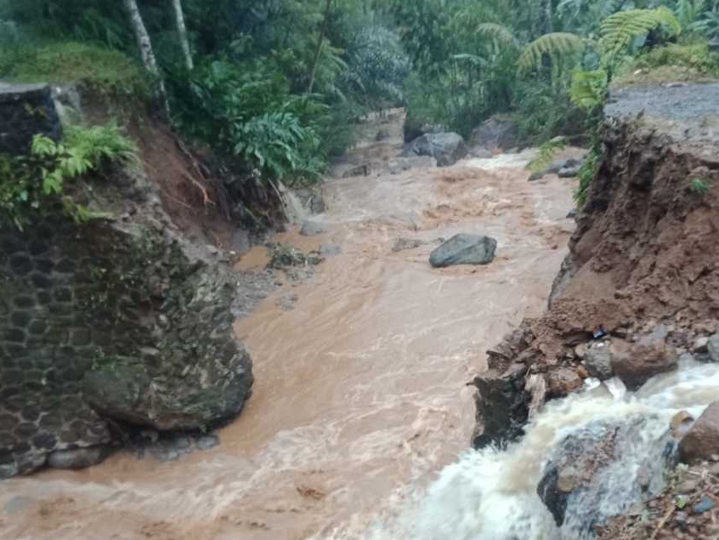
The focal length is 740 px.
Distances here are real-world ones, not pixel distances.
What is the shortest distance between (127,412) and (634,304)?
5252 mm

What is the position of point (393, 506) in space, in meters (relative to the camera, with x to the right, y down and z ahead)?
(0.31, 2.19, 6.68)

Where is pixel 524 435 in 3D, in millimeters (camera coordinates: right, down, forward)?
(1277, 1280, 5522)

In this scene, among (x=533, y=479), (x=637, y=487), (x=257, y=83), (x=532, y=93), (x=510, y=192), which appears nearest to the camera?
(x=637, y=487)

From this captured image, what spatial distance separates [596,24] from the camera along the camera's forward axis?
19.7 meters

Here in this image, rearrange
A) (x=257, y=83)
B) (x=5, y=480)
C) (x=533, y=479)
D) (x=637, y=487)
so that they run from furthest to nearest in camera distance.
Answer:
(x=257, y=83)
(x=5, y=480)
(x=533, y=479)
(x=637, y=487)

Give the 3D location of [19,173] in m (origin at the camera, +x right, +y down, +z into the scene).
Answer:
(-3.22, -0.90, 7.47)

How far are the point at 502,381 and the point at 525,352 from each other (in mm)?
310

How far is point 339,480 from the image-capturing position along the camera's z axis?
23.9 ft

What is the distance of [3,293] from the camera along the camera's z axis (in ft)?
25.1

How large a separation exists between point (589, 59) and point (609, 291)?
1408cm

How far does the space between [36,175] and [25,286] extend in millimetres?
1108

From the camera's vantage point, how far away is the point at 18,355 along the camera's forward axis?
774 centimetres

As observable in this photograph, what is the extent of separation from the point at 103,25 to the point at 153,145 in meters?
2.41

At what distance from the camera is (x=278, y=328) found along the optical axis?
10879mm

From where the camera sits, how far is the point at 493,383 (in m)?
6.08

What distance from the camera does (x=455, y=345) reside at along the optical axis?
9.60 metres

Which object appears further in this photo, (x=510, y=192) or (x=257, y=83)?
(x=510, y=192)

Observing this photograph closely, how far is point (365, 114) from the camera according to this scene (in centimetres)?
2122

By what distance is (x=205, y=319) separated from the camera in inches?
325

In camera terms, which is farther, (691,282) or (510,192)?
(510,192)

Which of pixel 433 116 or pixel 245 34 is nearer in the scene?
pixel 245 34

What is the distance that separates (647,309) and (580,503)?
6.33 ft
